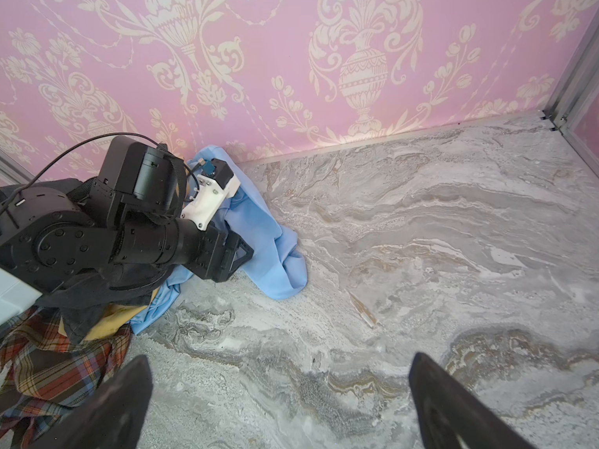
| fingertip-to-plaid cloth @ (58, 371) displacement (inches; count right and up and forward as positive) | (-11.5, -9.7, 6.7) |
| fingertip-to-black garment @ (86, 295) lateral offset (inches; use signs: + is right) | -8.3 |
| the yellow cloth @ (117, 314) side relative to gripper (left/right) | left |
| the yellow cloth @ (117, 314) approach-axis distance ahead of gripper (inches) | 9.0 |
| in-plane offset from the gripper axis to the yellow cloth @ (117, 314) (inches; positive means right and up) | (-9.1, -8.1) |
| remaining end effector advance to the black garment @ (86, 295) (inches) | 6.6 |
